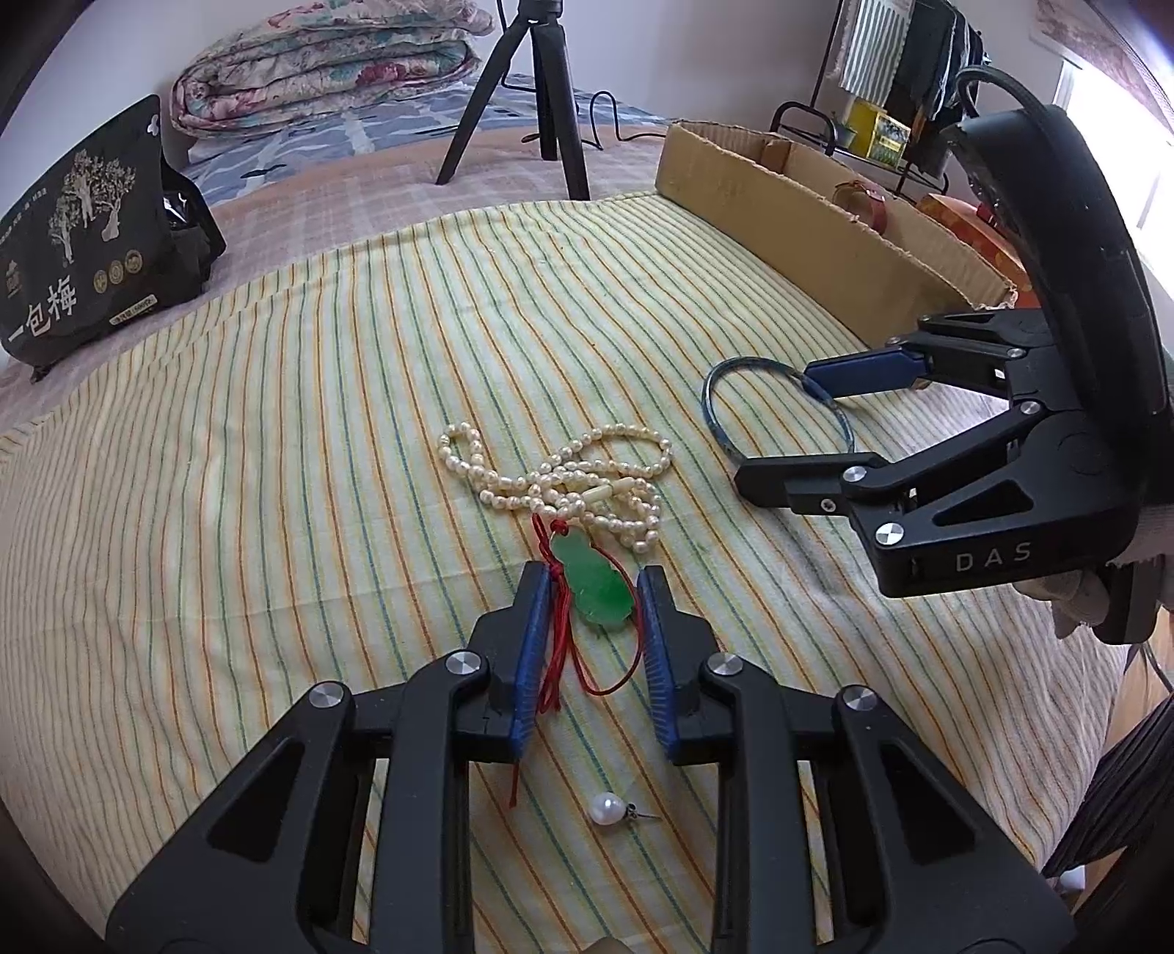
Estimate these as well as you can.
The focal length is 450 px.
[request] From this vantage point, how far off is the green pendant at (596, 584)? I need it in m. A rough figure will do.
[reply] approximately 0.12 m
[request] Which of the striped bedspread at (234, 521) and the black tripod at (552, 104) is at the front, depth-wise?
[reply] the striped bedspread
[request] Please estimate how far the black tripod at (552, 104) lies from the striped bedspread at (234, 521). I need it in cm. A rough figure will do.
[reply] approximately 32 cm
